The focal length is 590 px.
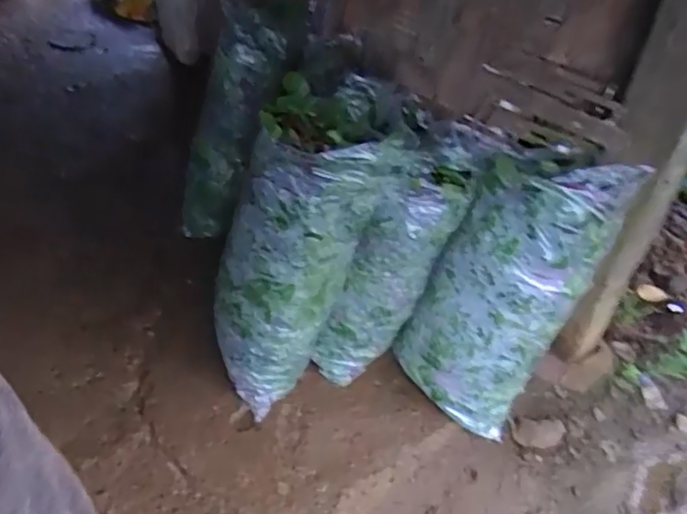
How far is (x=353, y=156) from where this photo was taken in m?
1.07

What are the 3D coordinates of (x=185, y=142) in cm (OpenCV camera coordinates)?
(-54.7, -39.7, 206.4)

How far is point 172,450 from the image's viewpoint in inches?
52.16

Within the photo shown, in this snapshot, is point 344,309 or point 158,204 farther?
point 158,204

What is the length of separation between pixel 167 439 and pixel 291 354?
0.34 m

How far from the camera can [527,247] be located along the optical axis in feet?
3.88

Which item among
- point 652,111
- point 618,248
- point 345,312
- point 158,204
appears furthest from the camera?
point 158,204

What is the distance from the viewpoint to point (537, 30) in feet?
4.00

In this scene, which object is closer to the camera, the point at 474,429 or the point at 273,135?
the point at 273,135

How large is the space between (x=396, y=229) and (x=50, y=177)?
4.956 ft

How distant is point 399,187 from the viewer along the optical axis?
1226mm

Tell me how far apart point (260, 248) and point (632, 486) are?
100.1cm

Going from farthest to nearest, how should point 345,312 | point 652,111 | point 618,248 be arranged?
point 345,312 → point 618,248 → point 652,111

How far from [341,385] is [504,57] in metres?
0.86

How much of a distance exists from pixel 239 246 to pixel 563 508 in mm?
924

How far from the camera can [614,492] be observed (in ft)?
4.43

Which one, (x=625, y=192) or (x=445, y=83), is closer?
(x=625, y=192)

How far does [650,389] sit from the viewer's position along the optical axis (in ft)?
4.99

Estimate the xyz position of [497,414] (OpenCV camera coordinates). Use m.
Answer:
(0.361, 0.369, 1.395)

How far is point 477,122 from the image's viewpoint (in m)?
1.28

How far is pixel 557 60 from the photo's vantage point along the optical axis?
1141 mm

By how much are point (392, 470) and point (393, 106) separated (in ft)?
2.62

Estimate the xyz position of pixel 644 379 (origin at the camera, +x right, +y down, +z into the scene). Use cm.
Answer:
(77.7, 31.7, 153.7)
